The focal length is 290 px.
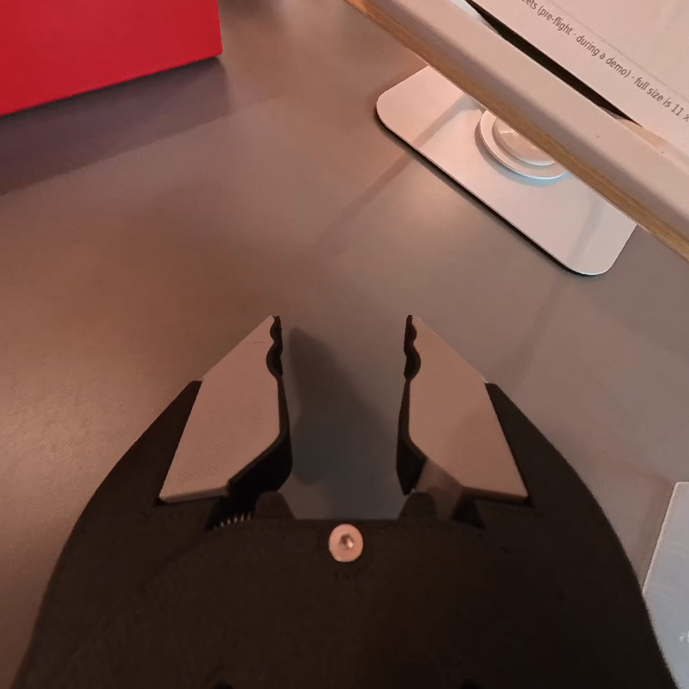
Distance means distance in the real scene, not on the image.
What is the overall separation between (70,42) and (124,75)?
30 mm

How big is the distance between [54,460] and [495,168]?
1.092 feet

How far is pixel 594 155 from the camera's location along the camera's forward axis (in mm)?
122

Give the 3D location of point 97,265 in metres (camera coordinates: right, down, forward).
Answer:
(-0.137, -0.044, 0.160)

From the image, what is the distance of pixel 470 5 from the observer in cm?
12.9

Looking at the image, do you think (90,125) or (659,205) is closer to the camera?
(659,205)

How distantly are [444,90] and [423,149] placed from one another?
0.08 m

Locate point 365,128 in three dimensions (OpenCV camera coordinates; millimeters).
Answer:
(16, -172, 230)

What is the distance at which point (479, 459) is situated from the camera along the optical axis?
68mm

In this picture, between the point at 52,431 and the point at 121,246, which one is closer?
the point at 52,431

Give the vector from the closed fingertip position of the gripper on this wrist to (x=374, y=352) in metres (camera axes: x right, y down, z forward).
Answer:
(0.018, 0.019, 0.016)

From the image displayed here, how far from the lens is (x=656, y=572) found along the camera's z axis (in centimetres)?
15.0

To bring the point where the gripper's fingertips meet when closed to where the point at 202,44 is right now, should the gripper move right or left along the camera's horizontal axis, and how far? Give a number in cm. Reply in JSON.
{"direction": "left", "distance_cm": 10.4}

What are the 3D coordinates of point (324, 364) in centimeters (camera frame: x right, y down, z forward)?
(-1.1, 1.1, 16.2)

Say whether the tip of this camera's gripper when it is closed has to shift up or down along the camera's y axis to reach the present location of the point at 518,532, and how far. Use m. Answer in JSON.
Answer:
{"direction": "down", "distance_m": 0.050}

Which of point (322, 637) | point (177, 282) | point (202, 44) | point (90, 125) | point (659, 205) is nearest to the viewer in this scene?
point (322, 637)

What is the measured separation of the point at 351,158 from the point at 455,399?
20.5cm

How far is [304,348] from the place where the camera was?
0.16 meters

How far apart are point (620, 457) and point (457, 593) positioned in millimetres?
195

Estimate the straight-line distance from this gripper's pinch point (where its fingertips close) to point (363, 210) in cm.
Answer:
9.5

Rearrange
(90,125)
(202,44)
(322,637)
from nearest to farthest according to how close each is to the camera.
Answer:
(322,637)
(90,125)
(202,44)

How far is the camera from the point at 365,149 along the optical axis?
22.2 centimetres

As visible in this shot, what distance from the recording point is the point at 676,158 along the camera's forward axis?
112 millimetres

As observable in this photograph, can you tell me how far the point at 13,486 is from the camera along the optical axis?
12.3 cm

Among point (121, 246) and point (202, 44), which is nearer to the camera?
point (121, 246)

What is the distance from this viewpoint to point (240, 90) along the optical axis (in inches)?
8.73

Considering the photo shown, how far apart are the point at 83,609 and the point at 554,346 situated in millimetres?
233
